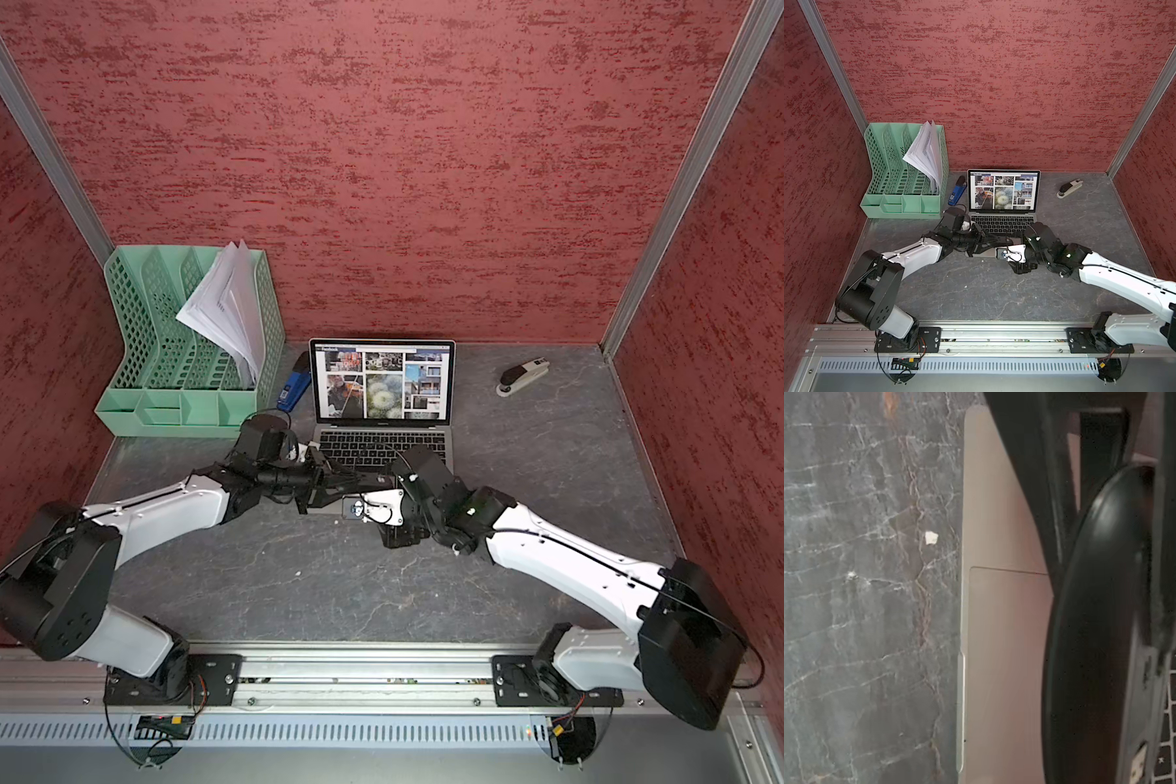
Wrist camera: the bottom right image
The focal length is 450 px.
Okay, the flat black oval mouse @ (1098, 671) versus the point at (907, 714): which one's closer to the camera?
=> the flat black oval mouse @ (1098, 671)
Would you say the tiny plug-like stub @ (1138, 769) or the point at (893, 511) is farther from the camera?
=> the point at (893, 511)
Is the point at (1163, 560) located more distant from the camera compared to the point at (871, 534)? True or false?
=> false
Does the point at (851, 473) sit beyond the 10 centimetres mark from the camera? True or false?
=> true
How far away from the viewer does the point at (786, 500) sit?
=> 21.5 centimetres
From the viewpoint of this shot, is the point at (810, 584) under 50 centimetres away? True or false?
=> true
